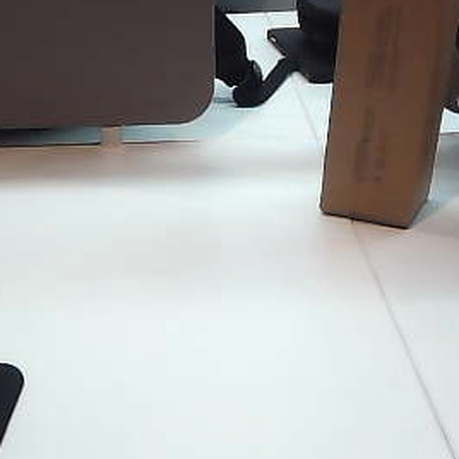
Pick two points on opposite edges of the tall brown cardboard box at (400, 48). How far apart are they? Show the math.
Real size ≈ 7.3 cm
Opposite edges: (339, 41), (451, 55)
Apparent size = √((451 - 339)² + (55 - 41)²) = 113 px
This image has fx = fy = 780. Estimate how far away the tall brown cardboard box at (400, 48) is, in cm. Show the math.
Distance from the camera = focal length · real size / apparent size = 780 · 7.3 / 113 = 50.4 cm
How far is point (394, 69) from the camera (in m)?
0.520
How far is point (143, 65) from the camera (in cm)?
71.6
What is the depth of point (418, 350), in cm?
42.3
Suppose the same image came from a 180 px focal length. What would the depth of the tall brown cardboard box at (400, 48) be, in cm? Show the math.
Distance from the camera = focal length · real size / apparent size = 180 · 7.3 / 113 = 11.6 cm
